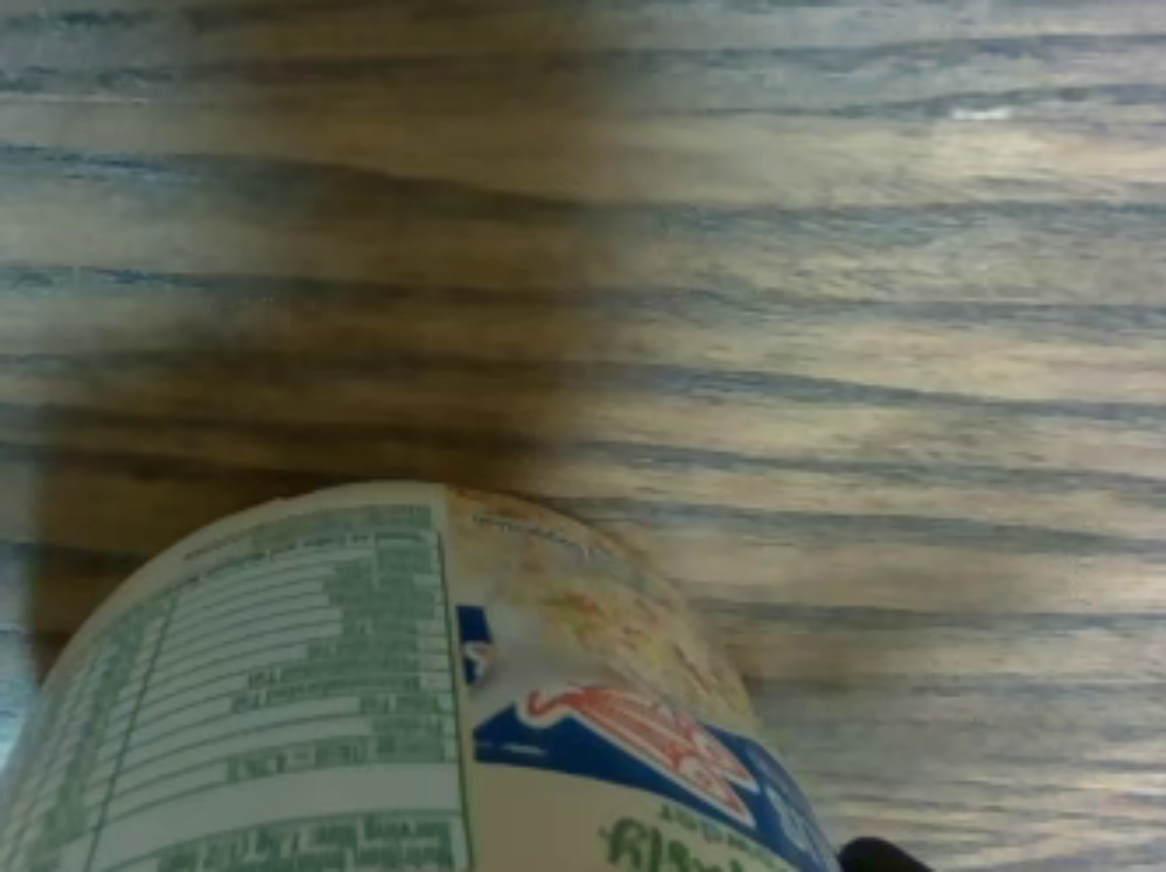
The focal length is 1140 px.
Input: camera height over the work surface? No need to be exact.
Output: The camera is at 0.09 m.
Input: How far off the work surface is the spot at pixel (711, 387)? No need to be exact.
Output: It's 0.00 m up.
